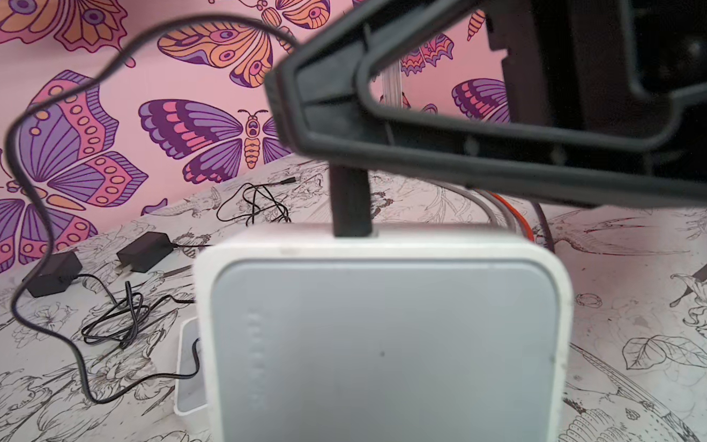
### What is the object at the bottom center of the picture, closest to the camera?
It is a white box-shaped device with rounded corners and a pale grey front.

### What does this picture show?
It shows a gripper's view of a white box-shaped device among cables and black adapters, in front of a pink butterfly-patterned backdrop.

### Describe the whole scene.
A white, rounded box-like device sits on a surface covered in black line drawings of plants, with a dark gripper part reaching in from the upper right. Black cables and small black adapters lie to the left, and some grey and orange cables run behind the device. The pink backdrop is decorated with purple and orange butterflies and moths.

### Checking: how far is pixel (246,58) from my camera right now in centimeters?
69.0

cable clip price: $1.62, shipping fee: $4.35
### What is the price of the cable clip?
$1.62

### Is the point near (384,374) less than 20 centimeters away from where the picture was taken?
Yes

